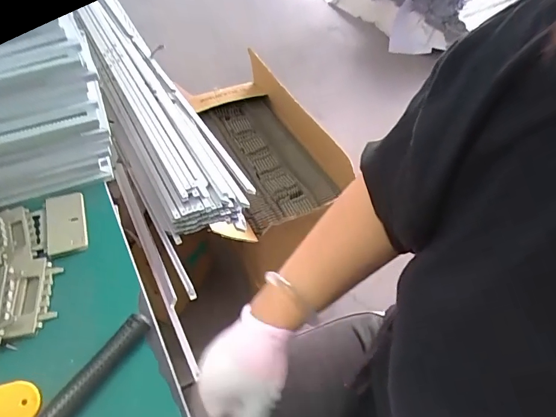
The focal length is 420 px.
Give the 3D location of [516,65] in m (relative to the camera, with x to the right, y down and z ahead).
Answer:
(0.117, -0.070, 0.208)

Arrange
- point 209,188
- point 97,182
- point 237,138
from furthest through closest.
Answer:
1. point 237,138
2. point 209,188
3. point 97,182

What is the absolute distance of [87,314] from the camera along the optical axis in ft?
1.392

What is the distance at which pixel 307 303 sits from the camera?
0.442 metres

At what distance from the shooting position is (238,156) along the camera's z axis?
1.145m

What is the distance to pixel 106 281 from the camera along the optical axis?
44.8 cm

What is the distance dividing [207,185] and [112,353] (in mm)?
391

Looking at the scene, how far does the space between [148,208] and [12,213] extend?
0.885ft

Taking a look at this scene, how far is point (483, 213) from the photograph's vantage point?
23.8cm

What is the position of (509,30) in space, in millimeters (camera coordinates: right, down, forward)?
(121, -93, 222)

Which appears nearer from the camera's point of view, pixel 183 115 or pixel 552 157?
pixel 552 157

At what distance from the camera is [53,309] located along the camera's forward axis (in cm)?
42.0

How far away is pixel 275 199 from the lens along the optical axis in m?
1.030

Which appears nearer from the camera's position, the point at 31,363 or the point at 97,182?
the point at 31,363

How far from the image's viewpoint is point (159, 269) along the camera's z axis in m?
0.685

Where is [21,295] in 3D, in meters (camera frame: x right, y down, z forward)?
(-0.255, 0.086, 0.422)

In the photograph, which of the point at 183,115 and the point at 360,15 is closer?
the point at 183,115

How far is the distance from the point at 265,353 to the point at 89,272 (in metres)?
0.205

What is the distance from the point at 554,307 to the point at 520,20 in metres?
0.144

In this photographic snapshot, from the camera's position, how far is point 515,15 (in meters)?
0.221

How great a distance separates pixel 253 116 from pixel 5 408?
38.87 inches

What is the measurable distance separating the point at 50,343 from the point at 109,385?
0.075m

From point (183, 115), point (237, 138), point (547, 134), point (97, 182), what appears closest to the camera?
point (547, 134)
